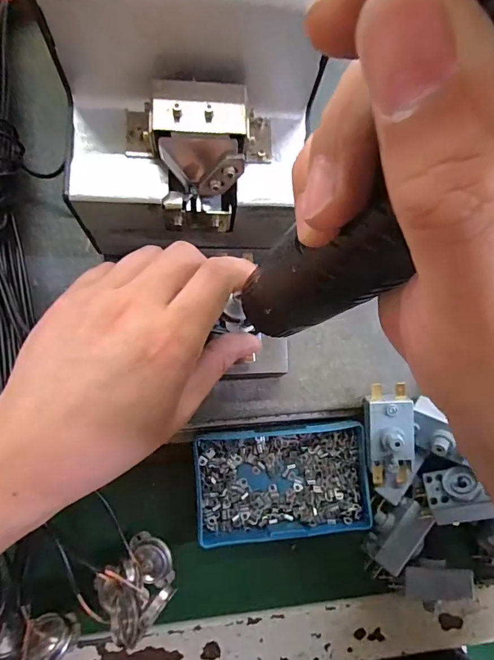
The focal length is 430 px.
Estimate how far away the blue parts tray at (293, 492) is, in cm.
29.2
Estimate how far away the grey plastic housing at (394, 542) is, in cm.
28.9
